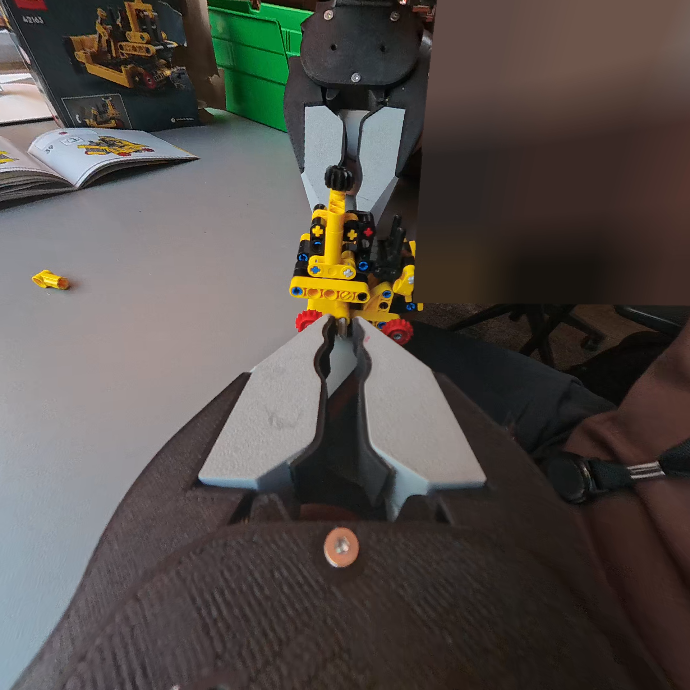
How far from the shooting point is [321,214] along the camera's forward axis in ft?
0.471

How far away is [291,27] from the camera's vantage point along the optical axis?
48.4 centimetres

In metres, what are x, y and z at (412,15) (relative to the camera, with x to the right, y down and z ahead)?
(0.041, -0.198, 0.174)

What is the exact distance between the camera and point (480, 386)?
334 mm

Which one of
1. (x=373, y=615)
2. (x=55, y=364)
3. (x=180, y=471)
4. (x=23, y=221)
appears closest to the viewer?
(x=373, y=615)

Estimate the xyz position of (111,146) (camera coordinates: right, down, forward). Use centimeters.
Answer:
(-22.5, -19.2, 27.9)

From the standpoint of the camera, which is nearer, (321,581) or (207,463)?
(321,581)

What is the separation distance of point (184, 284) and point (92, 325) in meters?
0.052

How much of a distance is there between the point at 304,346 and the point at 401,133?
15.9 centimetres

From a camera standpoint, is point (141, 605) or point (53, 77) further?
point (53, 77)

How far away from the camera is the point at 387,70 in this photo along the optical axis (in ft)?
0.575

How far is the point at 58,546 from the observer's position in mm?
98

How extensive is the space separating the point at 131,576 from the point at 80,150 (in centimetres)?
36.8

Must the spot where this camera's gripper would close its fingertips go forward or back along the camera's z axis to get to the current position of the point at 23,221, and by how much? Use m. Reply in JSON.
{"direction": "forward", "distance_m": 0.060}

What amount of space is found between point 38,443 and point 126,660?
0.124m

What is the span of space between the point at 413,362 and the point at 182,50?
0.445m

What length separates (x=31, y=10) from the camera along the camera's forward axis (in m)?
0.236

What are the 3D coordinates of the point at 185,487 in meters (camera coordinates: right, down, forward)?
(-0.034, 0.031, 0.063)

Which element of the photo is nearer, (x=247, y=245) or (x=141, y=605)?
(x=141, y=605)

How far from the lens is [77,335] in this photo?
0.153 m

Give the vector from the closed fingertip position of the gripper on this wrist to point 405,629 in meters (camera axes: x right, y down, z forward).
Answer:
(0.009, 0.056, -0.111)

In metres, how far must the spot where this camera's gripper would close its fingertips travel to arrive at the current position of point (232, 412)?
0.085

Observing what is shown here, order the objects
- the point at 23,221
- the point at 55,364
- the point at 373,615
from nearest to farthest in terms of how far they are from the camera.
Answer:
the point at 373,615, the point at 55,364, the point at 23,221

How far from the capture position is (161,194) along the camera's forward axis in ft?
0.840

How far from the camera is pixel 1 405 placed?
0.126m

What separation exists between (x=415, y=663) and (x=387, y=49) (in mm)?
261

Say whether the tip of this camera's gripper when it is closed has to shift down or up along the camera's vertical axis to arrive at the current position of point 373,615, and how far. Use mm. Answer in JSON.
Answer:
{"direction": "down", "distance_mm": 55}
